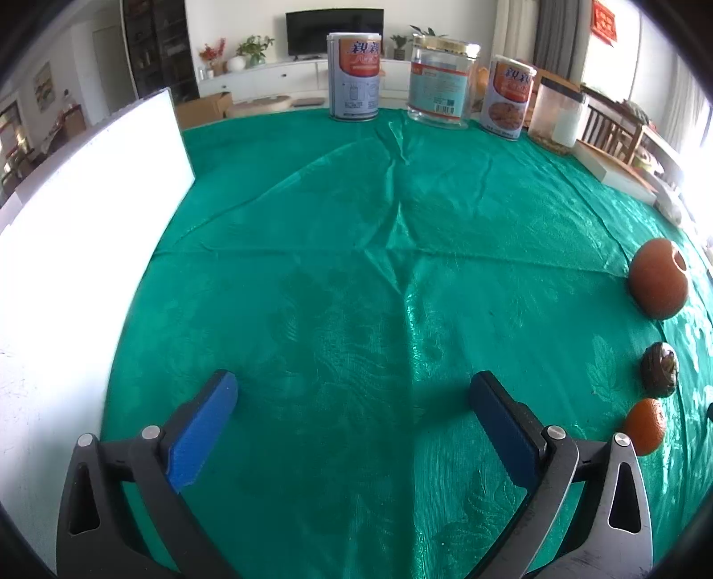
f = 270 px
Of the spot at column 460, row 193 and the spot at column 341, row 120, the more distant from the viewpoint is the spot at column 341, row 120.
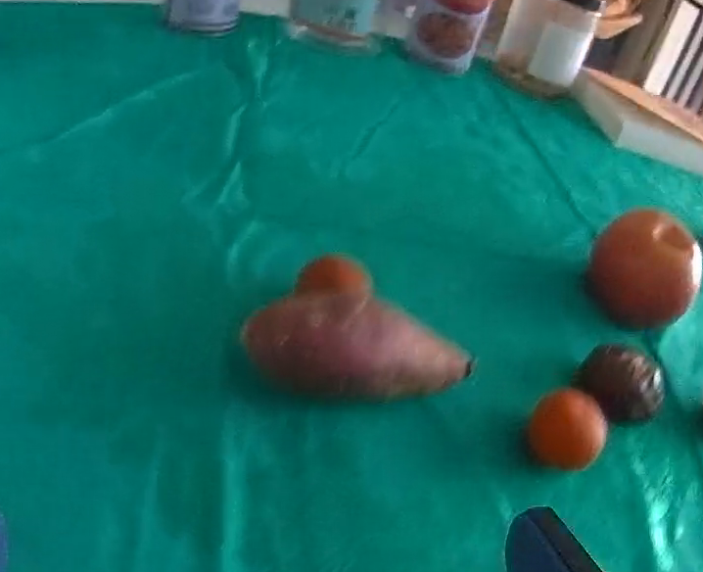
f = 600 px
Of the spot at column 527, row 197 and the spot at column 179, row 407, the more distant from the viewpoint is the spot at column 527, row 197.
